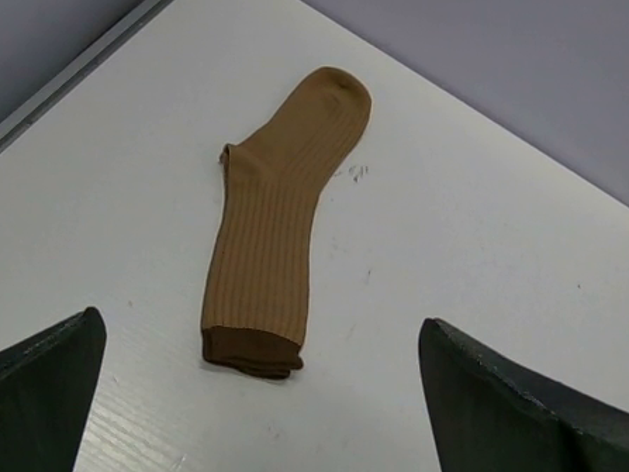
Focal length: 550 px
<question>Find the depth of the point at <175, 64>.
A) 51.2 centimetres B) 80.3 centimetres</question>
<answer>A</answer>
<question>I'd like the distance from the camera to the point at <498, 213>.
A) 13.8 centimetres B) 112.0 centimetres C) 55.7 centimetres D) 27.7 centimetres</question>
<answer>C</answer>
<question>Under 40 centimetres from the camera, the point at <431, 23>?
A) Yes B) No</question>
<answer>B</answer>
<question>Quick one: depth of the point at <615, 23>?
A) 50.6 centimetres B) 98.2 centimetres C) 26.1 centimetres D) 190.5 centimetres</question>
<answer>A</answer>
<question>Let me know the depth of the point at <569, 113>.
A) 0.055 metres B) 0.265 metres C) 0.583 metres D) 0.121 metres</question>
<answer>C</answer>
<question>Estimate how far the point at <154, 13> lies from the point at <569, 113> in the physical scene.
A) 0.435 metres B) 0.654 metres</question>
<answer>A</answer>
